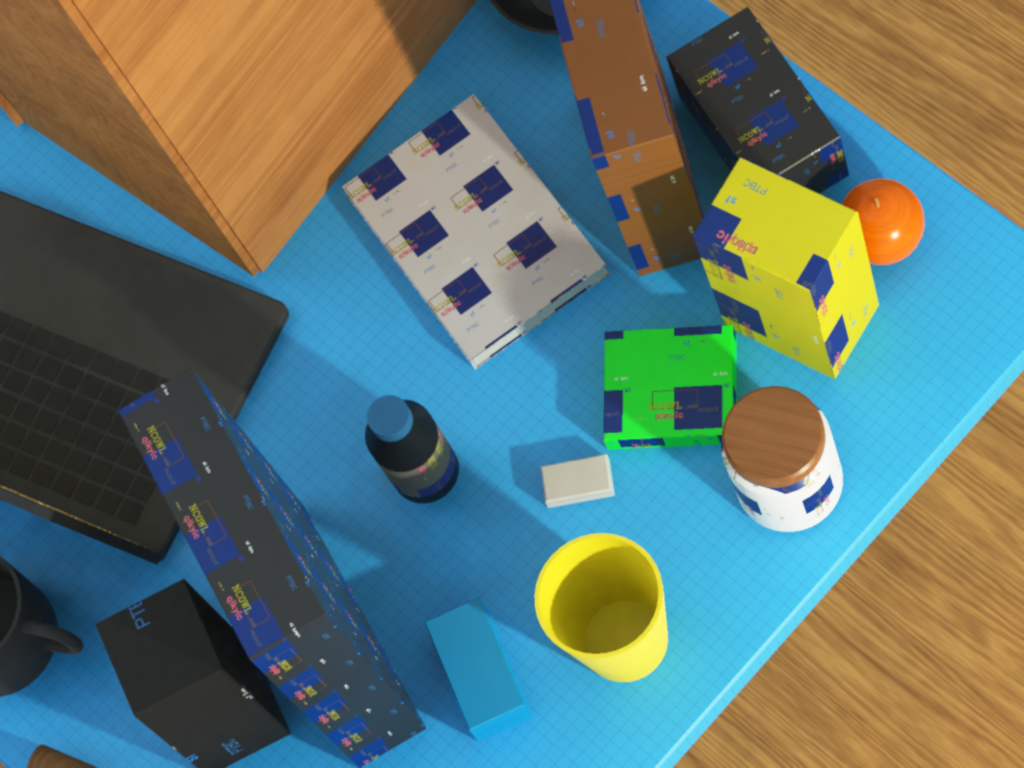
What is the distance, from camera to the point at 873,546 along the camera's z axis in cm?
291.8

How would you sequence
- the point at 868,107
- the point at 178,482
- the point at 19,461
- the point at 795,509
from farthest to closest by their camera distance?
the point at 868,107 > the point at 19,461 > the point at 795,509 > the point at 178,482

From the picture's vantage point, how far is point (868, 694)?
287.0 cm

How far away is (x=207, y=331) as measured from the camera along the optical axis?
91.97 inches

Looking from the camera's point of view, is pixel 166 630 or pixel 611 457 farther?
pixel 611 457

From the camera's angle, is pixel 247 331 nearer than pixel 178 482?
No

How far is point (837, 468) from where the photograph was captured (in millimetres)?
2170

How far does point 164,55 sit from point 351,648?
0.41 metres

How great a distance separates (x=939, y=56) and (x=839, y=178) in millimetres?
833

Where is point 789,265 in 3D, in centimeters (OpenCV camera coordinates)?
(18.6, -8.0, 209.2)

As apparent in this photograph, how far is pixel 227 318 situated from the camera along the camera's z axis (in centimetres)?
233.7

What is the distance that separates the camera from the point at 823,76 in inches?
121.96

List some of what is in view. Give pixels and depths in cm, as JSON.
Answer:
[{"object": "mug", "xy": [27, 631], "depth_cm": 221.8}, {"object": "jar", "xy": [781, 459], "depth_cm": 211.2}]

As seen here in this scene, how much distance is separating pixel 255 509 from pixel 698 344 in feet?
1.36

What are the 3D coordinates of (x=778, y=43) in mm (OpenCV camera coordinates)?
(267, -341, 3120)

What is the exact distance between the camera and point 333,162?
235.5cm

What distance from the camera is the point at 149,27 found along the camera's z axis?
2.04 m

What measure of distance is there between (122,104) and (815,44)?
1.17 m
